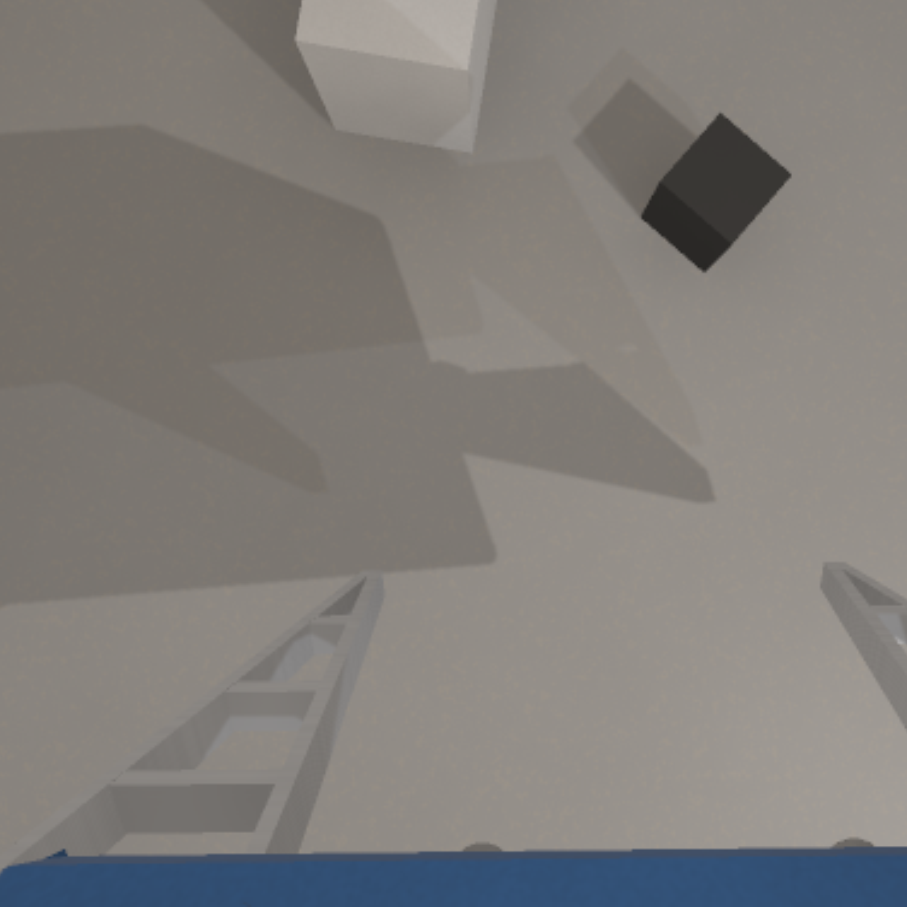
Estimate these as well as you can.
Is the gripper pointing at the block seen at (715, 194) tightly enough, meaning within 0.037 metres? no
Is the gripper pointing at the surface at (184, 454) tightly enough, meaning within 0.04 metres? no
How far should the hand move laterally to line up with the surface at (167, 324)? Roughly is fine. 10 centimetres to the left
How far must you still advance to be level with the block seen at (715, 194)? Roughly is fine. 4 centimetres
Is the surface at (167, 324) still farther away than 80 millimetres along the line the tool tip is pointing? no
